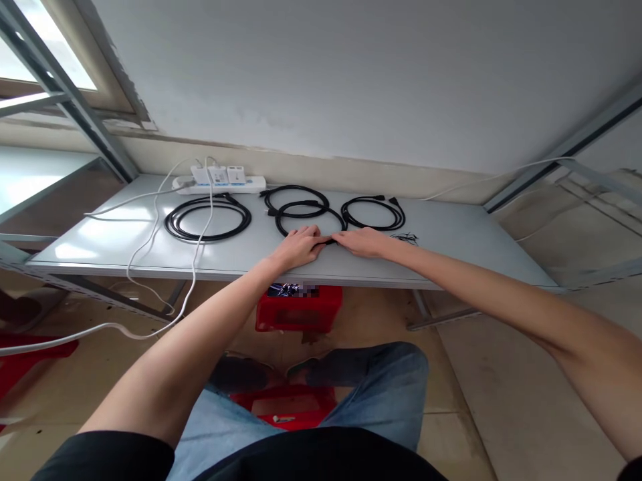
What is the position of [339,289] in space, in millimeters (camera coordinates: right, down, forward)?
(58, 208, 684)

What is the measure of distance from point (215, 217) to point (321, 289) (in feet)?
1.358

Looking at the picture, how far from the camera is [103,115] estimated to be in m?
0.457

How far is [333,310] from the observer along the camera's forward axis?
0.768m

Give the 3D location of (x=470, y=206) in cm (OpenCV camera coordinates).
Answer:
(51.3, -15.6, 73.4)

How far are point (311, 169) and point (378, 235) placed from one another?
0.361 meters

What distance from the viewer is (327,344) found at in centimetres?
102.0

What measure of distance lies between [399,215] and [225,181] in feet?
1.630

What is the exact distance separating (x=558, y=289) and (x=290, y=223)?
2.182ft

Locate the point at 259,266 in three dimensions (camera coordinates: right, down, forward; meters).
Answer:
(-0.105, 0.059, 0.359)

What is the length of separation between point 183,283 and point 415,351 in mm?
975

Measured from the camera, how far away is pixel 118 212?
501mm

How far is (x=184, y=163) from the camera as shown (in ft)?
1.646

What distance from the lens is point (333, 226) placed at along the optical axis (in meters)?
0.536

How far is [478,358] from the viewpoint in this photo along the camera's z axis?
836 mm

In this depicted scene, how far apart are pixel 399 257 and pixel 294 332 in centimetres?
87.4

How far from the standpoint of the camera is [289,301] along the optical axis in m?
0.702

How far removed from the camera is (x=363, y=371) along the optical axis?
643 mm
